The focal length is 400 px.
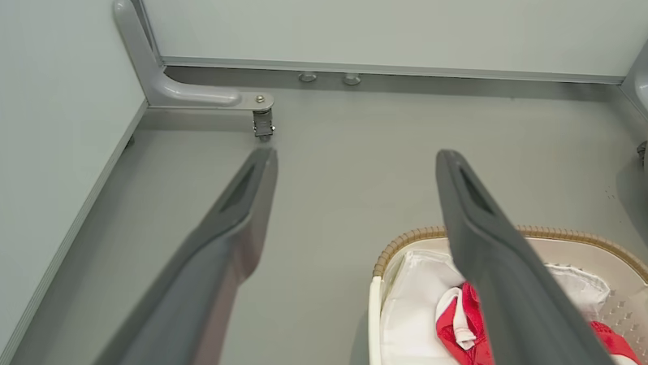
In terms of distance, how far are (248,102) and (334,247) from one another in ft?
0.932

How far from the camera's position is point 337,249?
22.84 inches

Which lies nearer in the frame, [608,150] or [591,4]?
[591,4]

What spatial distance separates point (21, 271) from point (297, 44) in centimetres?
52.0

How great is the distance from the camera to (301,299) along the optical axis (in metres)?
0.534

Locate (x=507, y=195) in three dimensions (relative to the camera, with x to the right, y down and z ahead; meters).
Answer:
(0.299, 0.021, 0.638)

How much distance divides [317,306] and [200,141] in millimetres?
362

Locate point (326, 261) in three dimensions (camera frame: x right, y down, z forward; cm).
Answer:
(0.5, 10.8, 56.7)

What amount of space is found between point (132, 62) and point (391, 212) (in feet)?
1.500

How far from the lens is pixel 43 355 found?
19.31 inches

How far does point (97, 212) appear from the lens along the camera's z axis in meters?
0.619

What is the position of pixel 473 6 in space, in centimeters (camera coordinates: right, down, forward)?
(25.6, -30.1, 64.3)

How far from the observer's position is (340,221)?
0.608m

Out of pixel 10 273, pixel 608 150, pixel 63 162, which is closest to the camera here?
pixel 10 273

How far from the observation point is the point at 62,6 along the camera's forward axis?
1.433 feet

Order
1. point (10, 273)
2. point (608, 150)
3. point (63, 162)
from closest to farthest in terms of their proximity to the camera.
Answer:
1. point (10, 273)
2. point (63, 162)
3. point (608, 150)

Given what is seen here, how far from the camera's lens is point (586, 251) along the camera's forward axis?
1.403ft

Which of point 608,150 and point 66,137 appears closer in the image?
point 66,137

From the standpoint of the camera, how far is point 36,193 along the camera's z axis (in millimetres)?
435

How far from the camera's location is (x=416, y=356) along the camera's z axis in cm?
42.9

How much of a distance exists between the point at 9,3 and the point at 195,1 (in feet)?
1.087

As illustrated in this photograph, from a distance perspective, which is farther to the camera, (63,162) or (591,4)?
(591,4)

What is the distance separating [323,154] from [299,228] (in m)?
0.156
